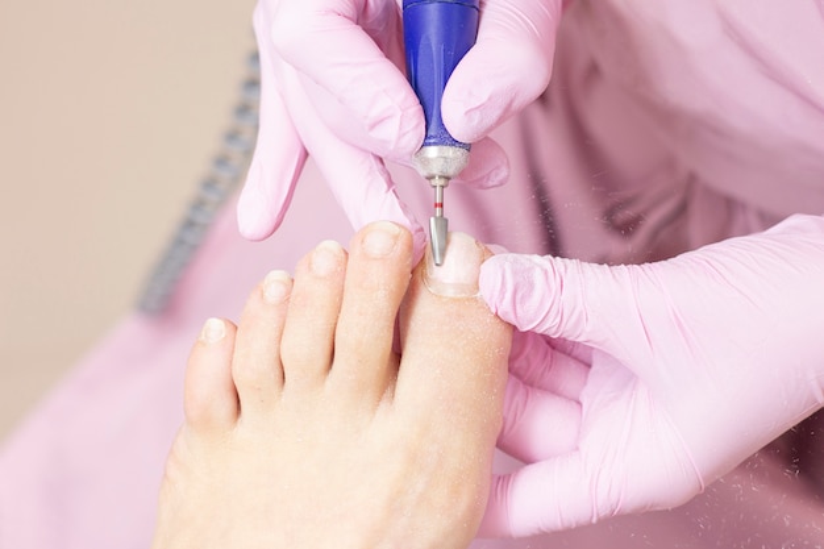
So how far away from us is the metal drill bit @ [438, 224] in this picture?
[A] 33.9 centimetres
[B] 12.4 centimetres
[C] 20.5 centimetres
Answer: [A]
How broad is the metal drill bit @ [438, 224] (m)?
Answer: 0.004 metres
